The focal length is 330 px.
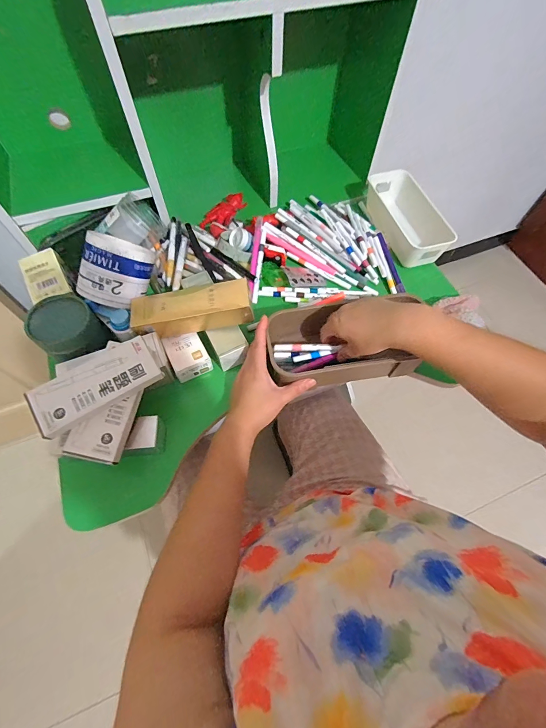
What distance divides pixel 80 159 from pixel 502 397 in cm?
86.3

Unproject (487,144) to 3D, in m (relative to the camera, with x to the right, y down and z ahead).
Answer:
(0.445, -0.456, 0.680)

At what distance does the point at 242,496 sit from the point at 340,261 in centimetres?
43.1

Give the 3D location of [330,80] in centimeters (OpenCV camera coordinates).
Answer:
(12.2, -60.4, 70.0)

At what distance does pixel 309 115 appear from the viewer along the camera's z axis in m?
0.748

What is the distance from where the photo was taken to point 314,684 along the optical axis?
8.45 inches

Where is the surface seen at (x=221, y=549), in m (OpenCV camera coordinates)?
(-0.057, 0.205, 0.363)

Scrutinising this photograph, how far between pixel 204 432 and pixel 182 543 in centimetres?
16.2

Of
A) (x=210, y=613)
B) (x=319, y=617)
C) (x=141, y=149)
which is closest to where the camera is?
(x=319, y=617)

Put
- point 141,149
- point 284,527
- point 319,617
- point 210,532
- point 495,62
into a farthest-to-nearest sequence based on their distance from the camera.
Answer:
point 495,62 → point 141,149 → point 284,527 → point 210,532 → point 319,617

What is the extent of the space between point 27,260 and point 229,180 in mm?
444

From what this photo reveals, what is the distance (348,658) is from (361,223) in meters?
0.642

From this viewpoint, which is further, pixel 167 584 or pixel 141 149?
pixel 141 149

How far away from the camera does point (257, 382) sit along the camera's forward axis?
44.8cm

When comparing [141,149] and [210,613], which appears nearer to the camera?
[210,613]

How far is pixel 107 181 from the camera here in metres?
0.734

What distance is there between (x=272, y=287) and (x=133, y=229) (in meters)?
0.266

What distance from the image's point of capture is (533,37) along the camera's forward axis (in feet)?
1.670

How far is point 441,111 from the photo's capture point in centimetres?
68.7

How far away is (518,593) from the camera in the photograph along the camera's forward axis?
22.6cm

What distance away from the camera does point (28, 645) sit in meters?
1.063

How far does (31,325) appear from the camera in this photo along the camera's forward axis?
1.466 ft

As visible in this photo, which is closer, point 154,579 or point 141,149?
point 154,579
